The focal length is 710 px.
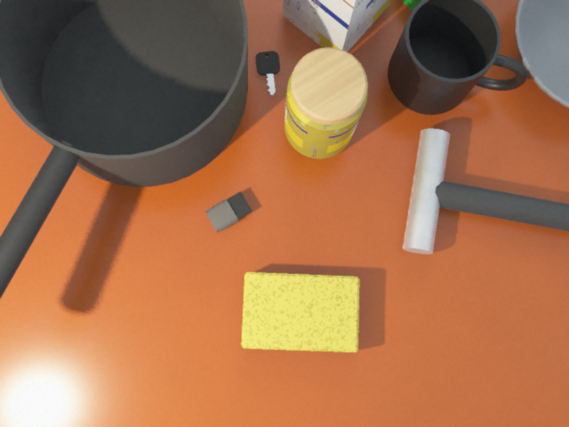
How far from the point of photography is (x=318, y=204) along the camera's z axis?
653 millimetres

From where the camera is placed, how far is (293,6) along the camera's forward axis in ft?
2.13

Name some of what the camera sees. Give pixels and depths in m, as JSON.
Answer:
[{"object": "sponge", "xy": [300, 312], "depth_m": 0.609}, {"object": "key", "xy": [268, 68], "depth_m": 0.671}, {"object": "plug", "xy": [228, 212], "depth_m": 0.636}, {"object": "jar", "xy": [324, 102], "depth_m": 0.548}]

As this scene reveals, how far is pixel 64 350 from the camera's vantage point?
2.051ft

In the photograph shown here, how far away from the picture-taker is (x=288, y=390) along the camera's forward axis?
0.62m

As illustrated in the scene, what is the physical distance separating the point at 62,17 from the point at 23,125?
106 millimetres

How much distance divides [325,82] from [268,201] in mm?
144

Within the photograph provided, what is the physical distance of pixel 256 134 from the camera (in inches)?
26.11

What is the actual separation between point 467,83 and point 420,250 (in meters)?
0.15

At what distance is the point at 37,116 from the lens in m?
0.62

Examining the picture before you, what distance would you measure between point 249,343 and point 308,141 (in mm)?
178

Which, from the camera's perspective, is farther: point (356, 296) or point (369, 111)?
point (369, 111)

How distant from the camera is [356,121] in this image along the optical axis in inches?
22.93

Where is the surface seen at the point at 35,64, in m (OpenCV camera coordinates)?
(-0.224, -0.134, 0.642)

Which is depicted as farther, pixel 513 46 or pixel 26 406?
pixel 513 46

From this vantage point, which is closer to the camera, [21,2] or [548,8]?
[21,2]

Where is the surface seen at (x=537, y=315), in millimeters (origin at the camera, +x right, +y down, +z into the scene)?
(227, 91, 641)

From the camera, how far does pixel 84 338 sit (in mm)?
627
